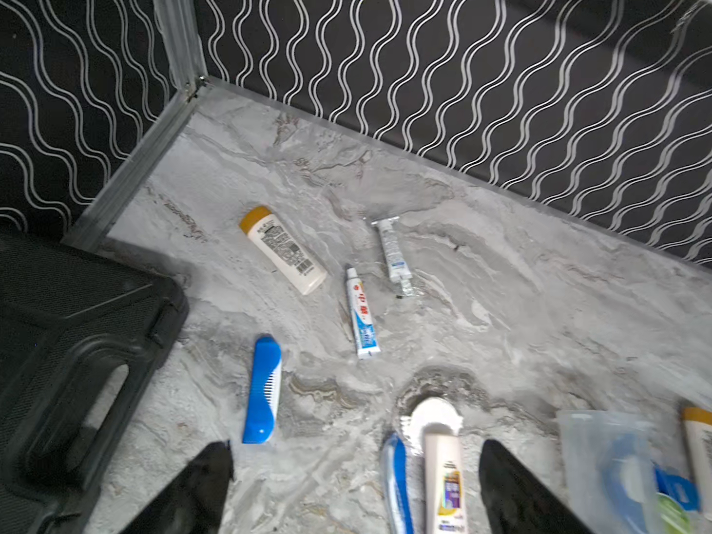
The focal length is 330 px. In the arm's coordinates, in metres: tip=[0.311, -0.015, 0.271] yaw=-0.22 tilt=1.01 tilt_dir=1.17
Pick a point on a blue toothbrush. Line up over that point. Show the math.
Blue toothbrush: pixel (400, 505)
Spot straight below the gripper: (283, 471)
Offset right in the image ≈ 0.114 m
Offset up in the image ≈ -0.027 m
Image right, in the arm's axes = (cos(yaw), sin(yaw)) = (cos(-0.22), sin(-0.22)) = (0.976, -0.218)
Image up, in the arm's axes = (-sin(yaw), cos(yaw)) = (0.218, 0.976)
Move = offset right * image right + offset up * image up = 0.114 * (0.976, -0.218) + (-0.027) * (0.218, 0.976) = (0.105, -0.051) m
New position = tip + move = (0.311, -0.015) + (0.105, -0.051) = (0.416, -0.066) m
Distance to move = sqrt(0.105^2 + (-0.051)^2) = 0.117 m
Lined up before moving (within 0.02 m)? 0.117 >= 0.02, so no
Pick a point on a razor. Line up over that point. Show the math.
Razor: pixel (393, 254)
Spot straight below the gripper: (283, 471)
Offset right in the image ≈ 0.115 m
Offset up in the image ≈ 0.234 m
Image right, in the arm's axes = (cos(yaw), sin(yaw)) = (cos(-0.22), sin(-0.22)) = (0.976, -0.218)
Image up, in the arm's axes = (-sin(yaw), cos(yaw)) = (0.218, 0.976)
Move = offset right * image right + offset up * image up = 0.115 * (0.976, -0.218) + 0.234 * (0.218, 0.976) = (0.163, 0.203) m
New position = tip + move = (0.311, -0.015) + (0.163, 0.203) = (0.474, 0.188) m
Distance to move = sqrt(0.163^2 + 0.203^2) = 0.260 m
Lined up before moving (within 0.02 m)? 0.260 >= 0.02, so no
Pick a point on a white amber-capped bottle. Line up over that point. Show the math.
White amber-capped bottle: pixel (446, 495)
Spot straight below the gripper: (283, 471)
Offset right in the image ≈ 0.156 m
Offset up in the image ≈ -0.019 m
Image right, in the arm's axes = (cos(yaw), sin(yaw)) = (cos(-0.22), sin(-0.22)) = (0.976, -0.218)
Image up, in the arm's axes = (-sin(yaw), cos(yaw)) = (0.218, 0.976)
Move = offset right * image right + offset up * image up = 0.156 * (0.976, -0.218) + (-0.019) * (0.218, 0.976) = (0.148, -0.053) m
New position = tip + move = (0.311, -0.015) + (0.148, -0.053) = (0.459, -0.068) m
Distance to move = sqrt(0.148^2 + (-0.053)^2) = 0.157 m
Lined up before moving (within 0.02 m)? 0.157 >= 0.02, so no
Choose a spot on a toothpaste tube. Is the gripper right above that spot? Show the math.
Toothpaste tube: pixel (363, 315)
Spot straight below the gripper: (283, 471)
Offset right in the image ≈ 0.077 m
Offset up in the image ≈ 0.154 m
Image right, in the arm's axes = (cos(yaw), sin(yaw)) = (cos(-0.22), sin(-0.22)) = (0.976, -0.218)
Image up, in the arm's axes = (-sin(yaw), cos(yaw)) = (0.218, 0.976)
Move = offset right * image right + offset up * image up = 0.077 * (0.976, -0.218) + 0.154 * (0.218, 0.976) = (0.109, 0.134) m
New position = tip + move = (0.311, -0.015) + (0.109, 0.134) = (0.420, 0.119) m
Distance to move = sqrt(0.109^2 + 0.134^2) = 0.173 m
Lined up (within 0.02 m)? 0.173 >= 0.02, so no
